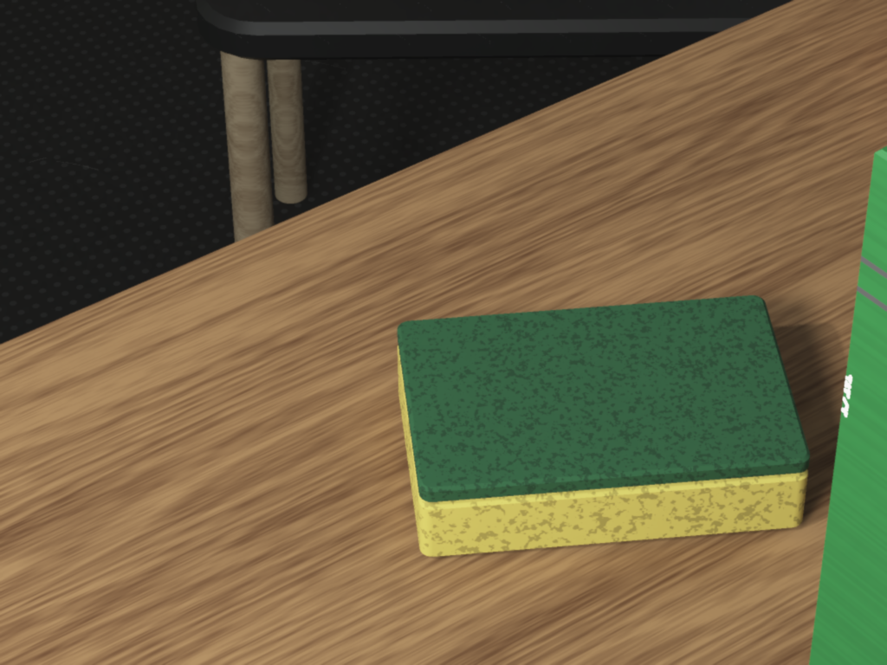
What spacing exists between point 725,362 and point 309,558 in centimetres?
13.4

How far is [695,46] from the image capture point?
956 millimetres

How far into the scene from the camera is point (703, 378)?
0.784 m

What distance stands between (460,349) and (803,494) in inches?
4.29

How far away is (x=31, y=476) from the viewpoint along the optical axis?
797mm

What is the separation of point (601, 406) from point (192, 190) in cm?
159.1

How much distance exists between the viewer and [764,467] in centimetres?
75.9

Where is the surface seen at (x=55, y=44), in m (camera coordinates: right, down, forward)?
(-0.360, -0.267, 2.500)

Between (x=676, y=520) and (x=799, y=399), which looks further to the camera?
(x=799, y=399)

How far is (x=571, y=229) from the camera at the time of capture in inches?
34.66

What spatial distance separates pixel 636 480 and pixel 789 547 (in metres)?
0.052

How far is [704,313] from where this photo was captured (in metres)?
0.805

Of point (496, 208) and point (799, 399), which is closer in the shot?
point (799, 399)

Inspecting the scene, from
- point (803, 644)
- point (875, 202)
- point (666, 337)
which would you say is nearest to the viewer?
point (875, 202)

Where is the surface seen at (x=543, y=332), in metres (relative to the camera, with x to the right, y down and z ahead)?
(0.030, 0.000, 0.800)

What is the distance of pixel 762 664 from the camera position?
2.431ft

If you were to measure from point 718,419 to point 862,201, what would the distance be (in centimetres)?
15.0

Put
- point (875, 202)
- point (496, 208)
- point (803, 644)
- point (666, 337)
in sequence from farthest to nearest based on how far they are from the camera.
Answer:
1. point (496, 208)
2. point (666, 337)
3. point (803, 644)
4. point (875, 202)

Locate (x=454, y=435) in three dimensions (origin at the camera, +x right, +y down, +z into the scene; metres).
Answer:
(0.003, 0.029, 0.767)

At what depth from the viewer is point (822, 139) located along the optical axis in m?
0.915

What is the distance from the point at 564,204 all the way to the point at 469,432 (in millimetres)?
145

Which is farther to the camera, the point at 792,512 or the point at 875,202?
the point at 792,512

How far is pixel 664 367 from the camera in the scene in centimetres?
78.8
